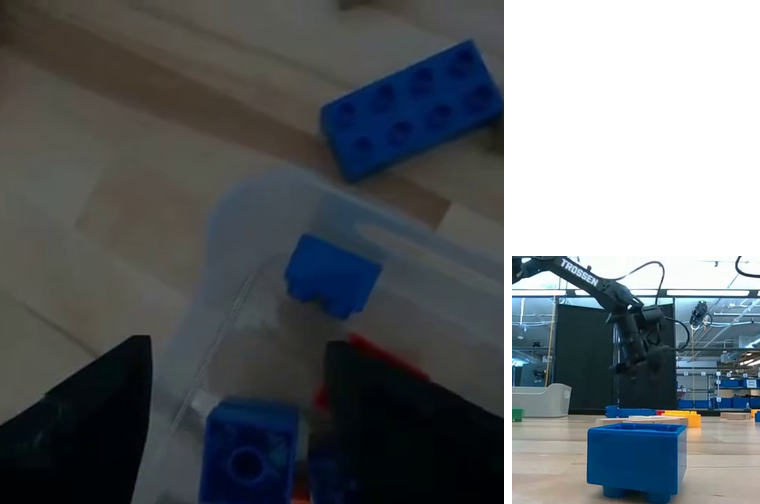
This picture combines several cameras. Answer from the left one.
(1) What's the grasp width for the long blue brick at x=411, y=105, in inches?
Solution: 1.3
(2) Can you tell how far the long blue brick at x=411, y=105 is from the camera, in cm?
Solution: 19.4
